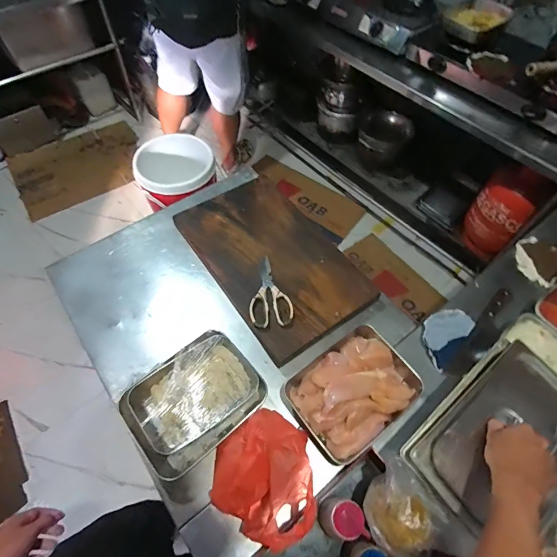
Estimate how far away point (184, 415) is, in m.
0.67
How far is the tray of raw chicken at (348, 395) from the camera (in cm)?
74.1
